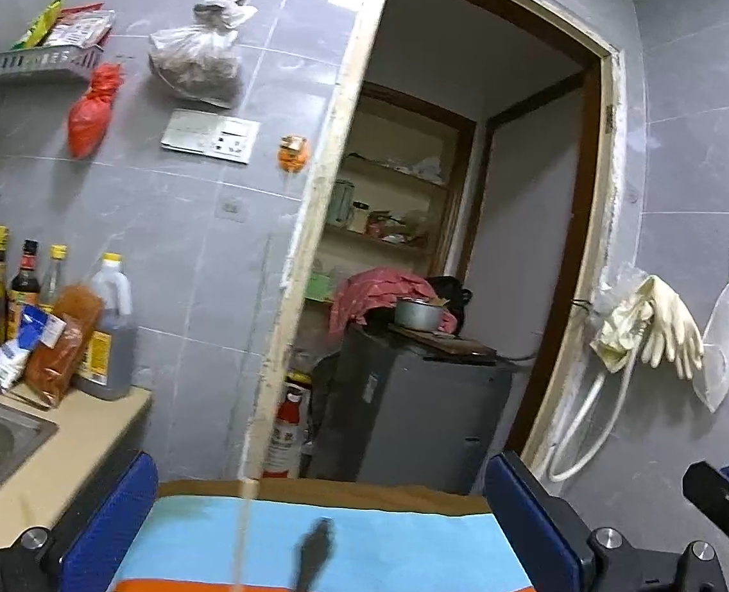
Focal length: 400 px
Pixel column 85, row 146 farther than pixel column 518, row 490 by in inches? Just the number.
18.1
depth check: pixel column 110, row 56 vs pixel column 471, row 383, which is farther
pixel column 471, row 383
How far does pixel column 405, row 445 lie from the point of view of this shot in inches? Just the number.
47.7
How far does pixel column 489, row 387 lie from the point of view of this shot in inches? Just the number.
50.8
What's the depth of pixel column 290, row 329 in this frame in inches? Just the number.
29.3
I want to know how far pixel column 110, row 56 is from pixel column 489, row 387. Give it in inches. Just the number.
56.4
